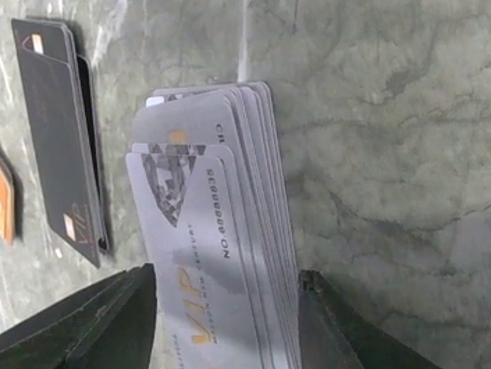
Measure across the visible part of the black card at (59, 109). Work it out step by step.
Physical size ~ 9.8 cm
Opposite edges: (43, 20), (86, 258)
Size in the image = sqrt((86 - 43)**2 + (258 - 20)**2) = 242 px
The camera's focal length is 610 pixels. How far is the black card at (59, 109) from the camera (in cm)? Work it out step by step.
Distance from the camera = focal length * physical size / size in the image = 610 * 9.8 / 242 = 24.7 cm
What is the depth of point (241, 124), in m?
0.141
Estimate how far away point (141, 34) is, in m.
0.182
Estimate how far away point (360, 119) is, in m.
0.124
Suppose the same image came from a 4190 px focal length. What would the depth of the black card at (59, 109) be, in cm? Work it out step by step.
Distance from the camera = focal length * physical size / size in the image = 4190 * 9.8 / 242 = 169.7 cm
